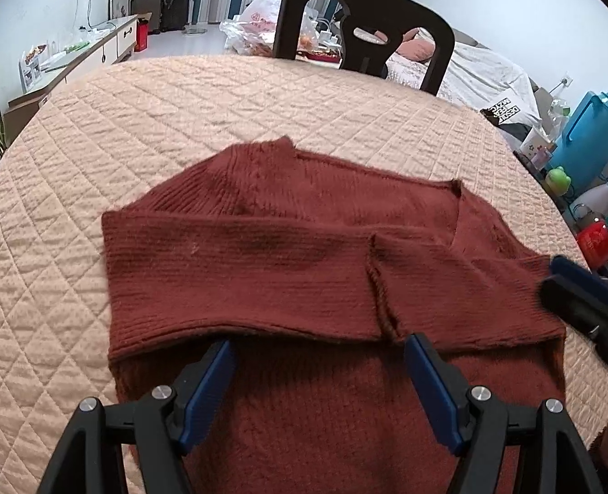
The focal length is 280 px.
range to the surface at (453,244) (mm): 209
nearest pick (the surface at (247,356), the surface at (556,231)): surface at (247,356)
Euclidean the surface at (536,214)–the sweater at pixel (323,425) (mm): 435
